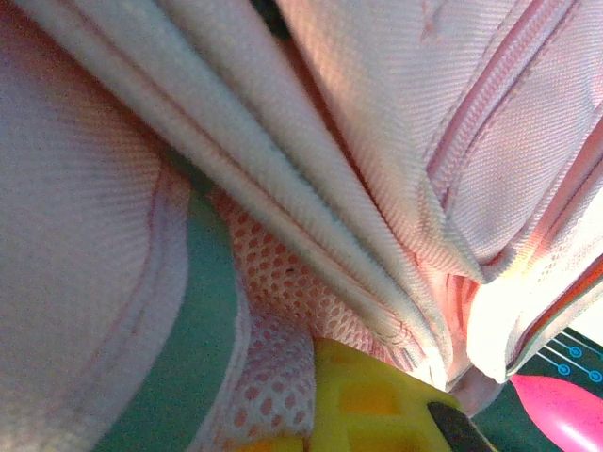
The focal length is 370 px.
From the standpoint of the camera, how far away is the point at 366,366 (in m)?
0.07

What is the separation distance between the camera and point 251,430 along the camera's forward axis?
0.05m

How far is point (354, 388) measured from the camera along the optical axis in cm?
6.7

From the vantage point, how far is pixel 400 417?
0.190 feet

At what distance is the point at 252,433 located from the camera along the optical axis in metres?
0.05

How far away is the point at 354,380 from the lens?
69mm

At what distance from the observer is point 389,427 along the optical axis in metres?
0.06
